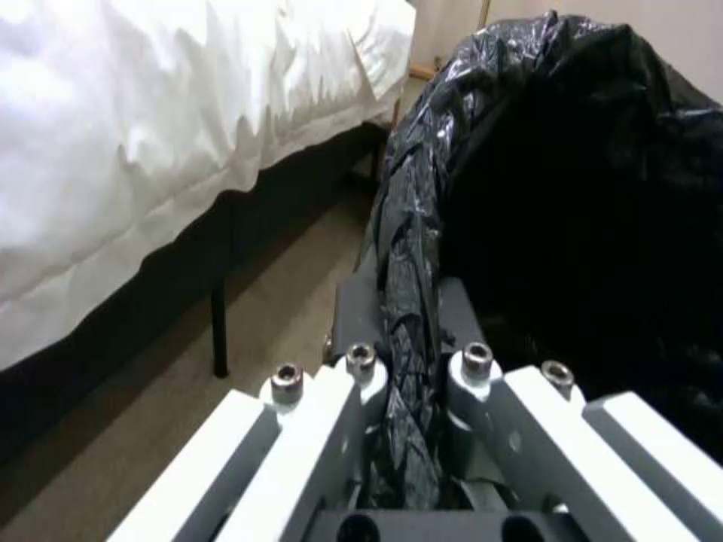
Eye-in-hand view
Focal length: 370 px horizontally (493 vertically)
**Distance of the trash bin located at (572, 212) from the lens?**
0.19 metres.

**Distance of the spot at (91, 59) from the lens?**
0.28 metres.

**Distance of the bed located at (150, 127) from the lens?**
0.33 metres.

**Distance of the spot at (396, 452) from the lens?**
0.09 metres.

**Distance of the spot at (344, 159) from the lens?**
1.01 metres.

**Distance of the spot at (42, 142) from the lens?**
0.25 metres.

